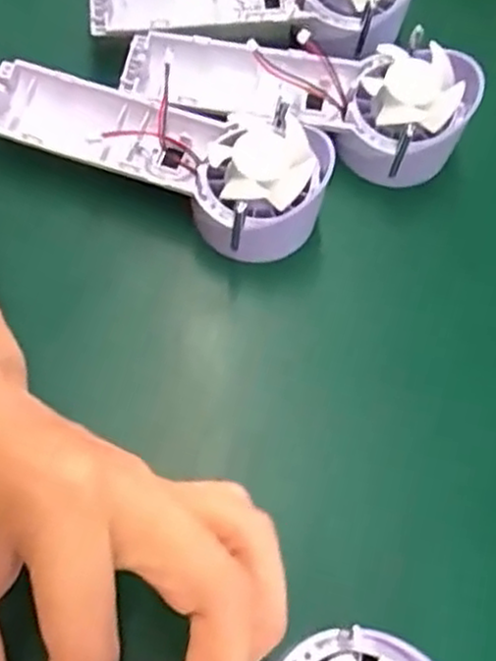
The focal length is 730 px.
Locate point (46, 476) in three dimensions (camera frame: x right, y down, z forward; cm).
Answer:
(-5.6, 4.1, 20.5)

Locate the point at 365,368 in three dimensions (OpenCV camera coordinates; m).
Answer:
(0.071, 0.023, 0.443)

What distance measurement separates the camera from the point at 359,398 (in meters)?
0.45

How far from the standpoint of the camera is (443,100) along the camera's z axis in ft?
1.09

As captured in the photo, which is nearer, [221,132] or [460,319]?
[221,132]

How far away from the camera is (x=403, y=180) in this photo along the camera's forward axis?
0.36 meters

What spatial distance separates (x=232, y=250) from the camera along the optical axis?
34.3 cm

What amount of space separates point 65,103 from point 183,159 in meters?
0.07

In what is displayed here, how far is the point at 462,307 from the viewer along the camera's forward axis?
428 millimetres

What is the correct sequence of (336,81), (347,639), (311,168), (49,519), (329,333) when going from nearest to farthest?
(49,519) < (347,639) < (311,168) < (336,81) < (329,333)

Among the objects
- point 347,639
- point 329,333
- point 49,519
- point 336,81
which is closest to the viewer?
point 49,519

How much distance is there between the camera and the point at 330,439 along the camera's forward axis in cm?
46.8

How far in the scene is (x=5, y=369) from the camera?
0.27 metres

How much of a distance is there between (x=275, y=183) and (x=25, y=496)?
0.17 meters

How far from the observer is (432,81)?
0.34 metres

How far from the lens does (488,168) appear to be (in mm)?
455

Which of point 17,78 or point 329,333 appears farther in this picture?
point 329,333

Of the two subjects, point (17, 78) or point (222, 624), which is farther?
point (17, 78)

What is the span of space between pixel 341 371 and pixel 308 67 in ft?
0.59

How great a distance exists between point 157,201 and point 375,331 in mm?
152

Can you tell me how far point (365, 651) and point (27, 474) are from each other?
0.463 ft

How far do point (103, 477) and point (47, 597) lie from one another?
34 mm

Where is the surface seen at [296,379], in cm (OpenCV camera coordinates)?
(2.9, 2.9, 44.6)
